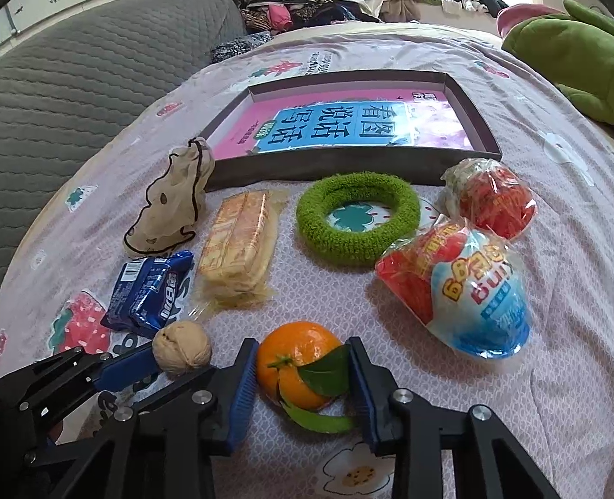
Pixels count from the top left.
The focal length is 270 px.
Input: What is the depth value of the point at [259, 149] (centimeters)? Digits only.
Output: 27.3
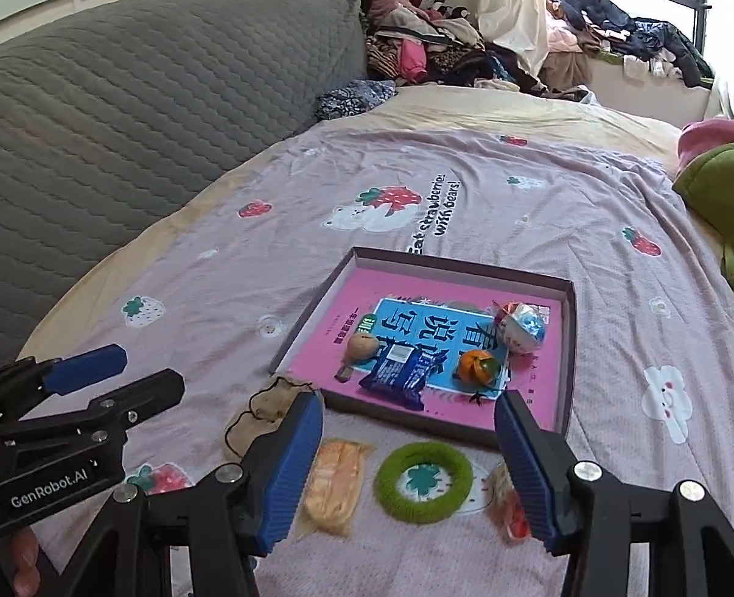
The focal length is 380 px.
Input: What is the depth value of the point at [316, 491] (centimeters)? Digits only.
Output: 27.0
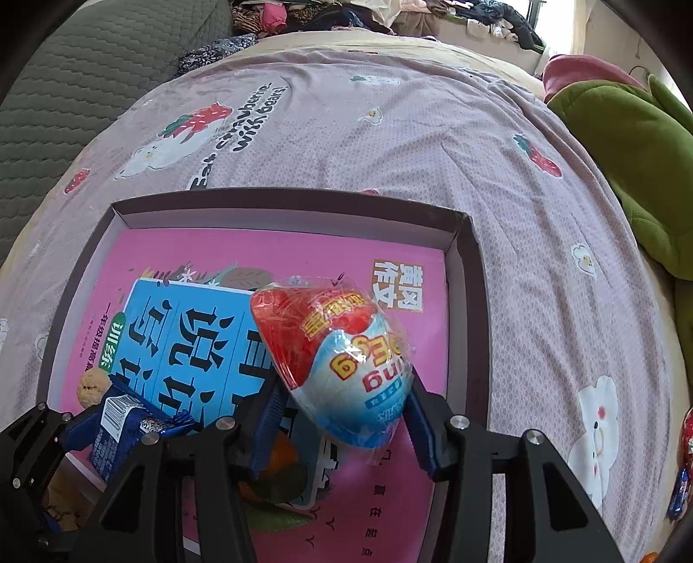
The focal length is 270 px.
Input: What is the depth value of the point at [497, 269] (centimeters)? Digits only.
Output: 16.1
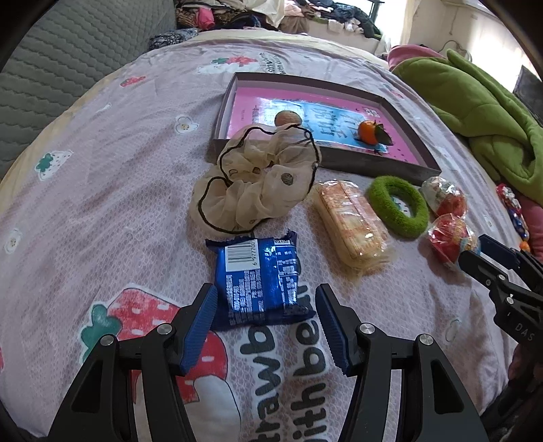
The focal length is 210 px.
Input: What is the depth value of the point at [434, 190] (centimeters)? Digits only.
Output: 18.5
